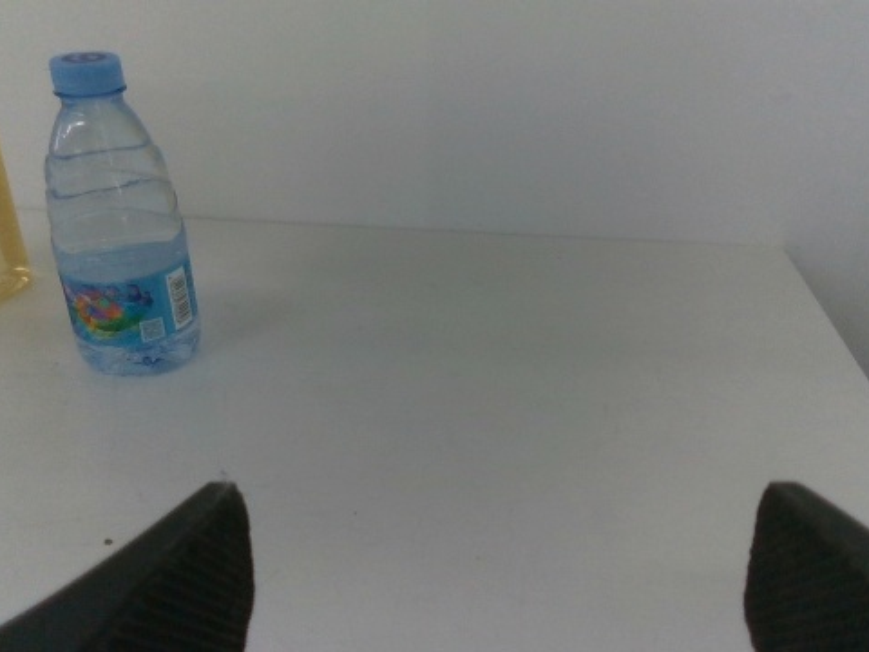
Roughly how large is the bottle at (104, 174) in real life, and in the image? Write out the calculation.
Actual size ~ 16.4 cm
Endpoints: (79, 53), (147, 374)
Apparent size = sqrt((147 - 79)**2 + (374 - 53)**2) = 328 px
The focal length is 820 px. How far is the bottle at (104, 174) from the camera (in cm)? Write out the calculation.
Depth = focal length * actual size / apparent size = 820 * 16.4 / 328 = 41.0 cm
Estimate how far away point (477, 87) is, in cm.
57.8
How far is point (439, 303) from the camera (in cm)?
53.3
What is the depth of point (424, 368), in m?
0.462
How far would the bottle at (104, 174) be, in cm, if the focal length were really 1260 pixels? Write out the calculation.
Depth = focal length * actual size / apparent size = 1260 * 16.4 / 328 = 63.0 cm
